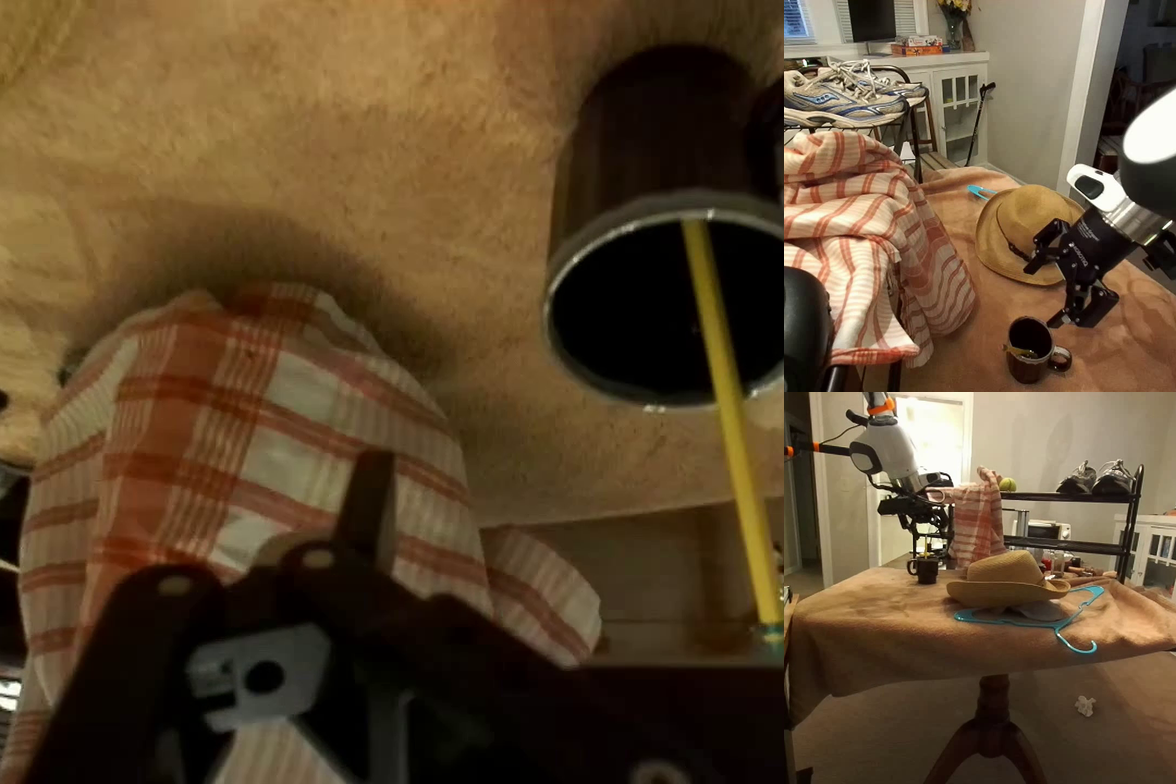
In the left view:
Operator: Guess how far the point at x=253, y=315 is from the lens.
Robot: 320 millimeters or so.
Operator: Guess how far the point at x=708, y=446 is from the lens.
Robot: 380 millimeters or so.
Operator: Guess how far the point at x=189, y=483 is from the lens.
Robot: 274 millimeters or so.
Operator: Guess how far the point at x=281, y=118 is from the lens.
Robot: 284 millimeters or so.
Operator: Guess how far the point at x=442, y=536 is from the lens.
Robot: 304 millimeters or so.
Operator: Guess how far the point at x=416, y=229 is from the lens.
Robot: 310 millimeters or so.
